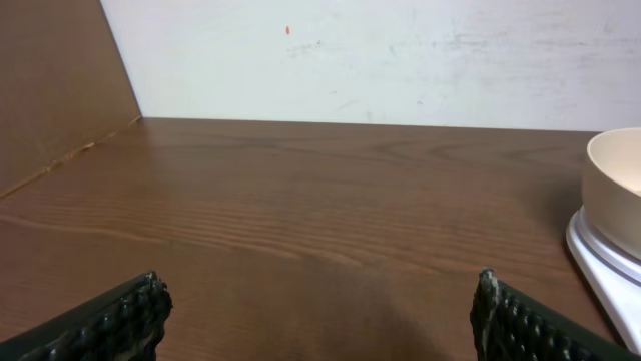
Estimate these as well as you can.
From the lens, the scale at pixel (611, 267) is about 269 millimetres away.
Projected onto the approach axis, the distance from the fingertips to the bowl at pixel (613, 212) comes to 146 millimetres.
From the hand's current position, the scale is to the right.
